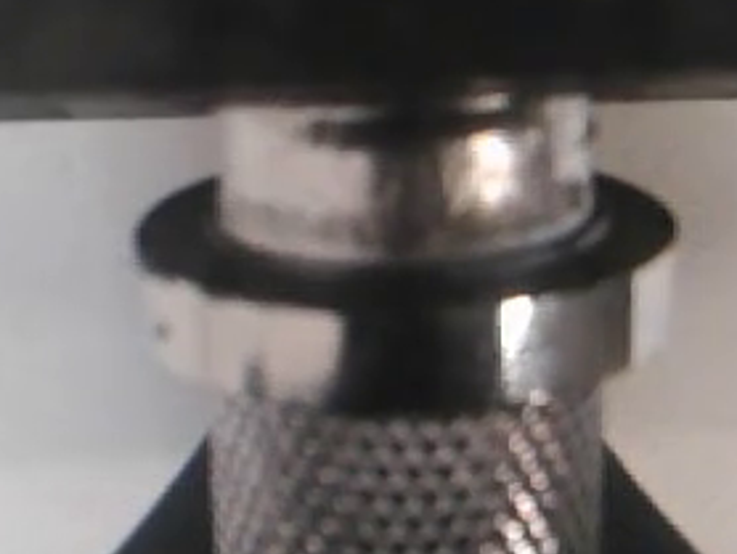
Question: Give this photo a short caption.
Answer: Shiny knurled metal bar with a collar

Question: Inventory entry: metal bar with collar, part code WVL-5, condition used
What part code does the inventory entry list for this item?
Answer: The part code listed is WVL-5.

Question: Measure how far the spot at (369, 123) and the chrome collar at (406, 308) are from each other. Use mm. Number only.
Answer: 10

Question: Give the depth of the spot at (46, 380) relative to the camera. Use mm. Number only.
Answer: 135

Question: Find the depth of the spot at (324, 454). Use mm. Number only.
Answer: 77

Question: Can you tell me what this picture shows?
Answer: It is a blurry close-up of a shiny metal part with a knurled lower section, a wide ring above it and a smooth cylinder meeting a dark surface at the top.

Question: Which one is deeper in the image, the chrome collar at (406, 308) or the spot at (115, 534)?
Answer: spot at (115, 534)

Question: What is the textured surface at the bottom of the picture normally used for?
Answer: Giving a better grip

